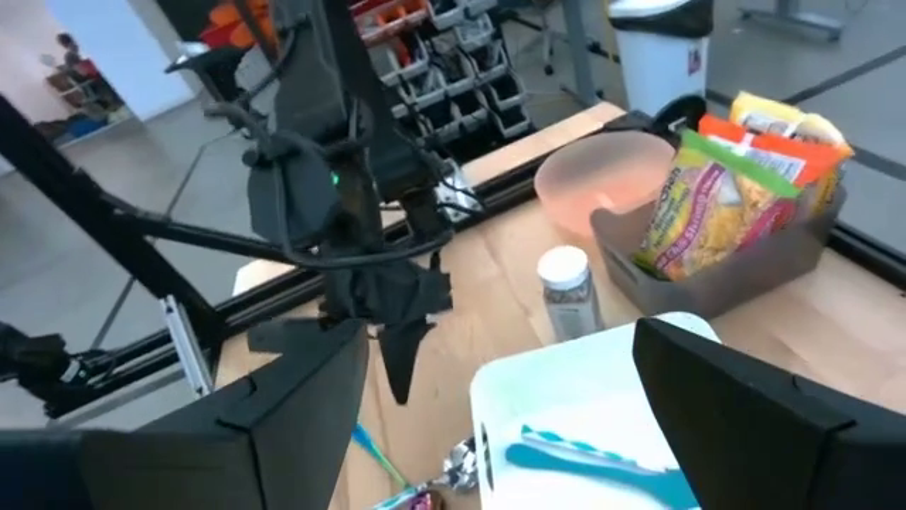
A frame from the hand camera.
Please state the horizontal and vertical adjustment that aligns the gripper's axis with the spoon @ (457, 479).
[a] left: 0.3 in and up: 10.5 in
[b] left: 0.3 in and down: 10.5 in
b
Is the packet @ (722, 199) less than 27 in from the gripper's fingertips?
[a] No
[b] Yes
b
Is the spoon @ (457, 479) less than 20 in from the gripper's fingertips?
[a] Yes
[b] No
a
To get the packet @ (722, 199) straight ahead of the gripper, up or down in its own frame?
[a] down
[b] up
a
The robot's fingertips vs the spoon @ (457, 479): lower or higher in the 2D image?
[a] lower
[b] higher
b
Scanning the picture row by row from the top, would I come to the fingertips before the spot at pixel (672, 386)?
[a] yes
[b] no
a
